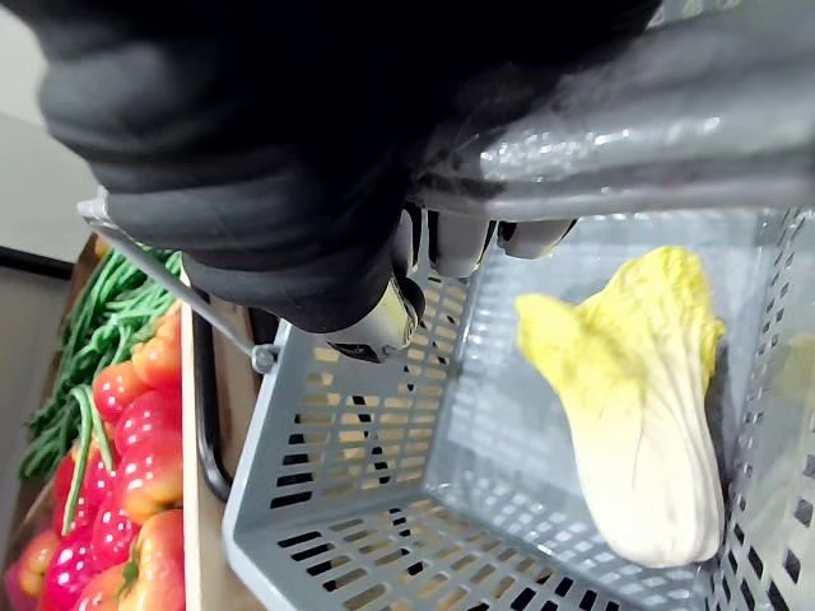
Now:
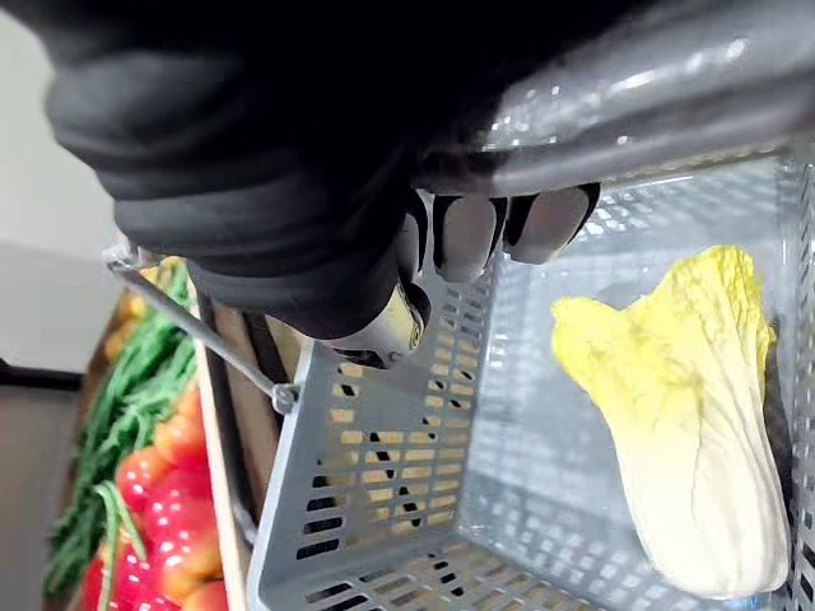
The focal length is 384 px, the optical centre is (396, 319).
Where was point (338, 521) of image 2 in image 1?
[311, 475]
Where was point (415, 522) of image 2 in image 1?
[385, 479]
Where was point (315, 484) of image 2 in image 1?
[291, 441]
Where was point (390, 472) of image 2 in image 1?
[365, 433]
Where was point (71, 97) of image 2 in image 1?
on the gripper
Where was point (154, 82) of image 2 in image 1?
on the gripper
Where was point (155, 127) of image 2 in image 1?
on the gripper
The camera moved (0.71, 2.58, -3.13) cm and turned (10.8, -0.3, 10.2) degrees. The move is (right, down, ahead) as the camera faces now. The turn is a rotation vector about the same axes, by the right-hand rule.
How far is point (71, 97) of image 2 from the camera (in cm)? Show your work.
Match in image 1: it moves with the camera, so can't triangulate
Estimated depth ≈ 4.6 cm
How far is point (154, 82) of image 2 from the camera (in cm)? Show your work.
Match in image 1: it moves with the camera, so can't triangulate
Estimated depth ≈ 4.2 cm
